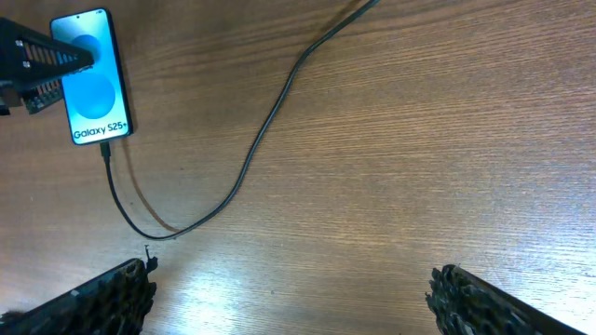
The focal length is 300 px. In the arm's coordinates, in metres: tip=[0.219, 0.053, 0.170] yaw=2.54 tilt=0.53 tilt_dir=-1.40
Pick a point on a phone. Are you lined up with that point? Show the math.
Phone: at (98, 112)
Going straight down, the gripper lands at: (375, 197)
Error right in the image ~ -0.338 m
Error up in the image ~ 0.087 m
Image right, in the arm's axes = (cos(yaw), sin(yaw)) = (cos(2.54), sin(2.54)) = (-0.824, 0.566)
Image up, in the arm's axes = (-sin(yaw), cos(yaw)) = (-0.566, -0.824)
Move = error right * image right + error up * image up = -0.338 * (-0.824, 0.566) + 0.087 * (-0.566, -0.824) = (0.229, -0.263) m
New position = tip + move = (0.219, 0.053) + (0.229, -0.263) = (0.448, -0.210) m
Length of the move = sqrt(0.229**2 + (-0.263)**2) = 0.349 m
Lined up (within 0.02 m)? 0.349 >= 0.02, so no
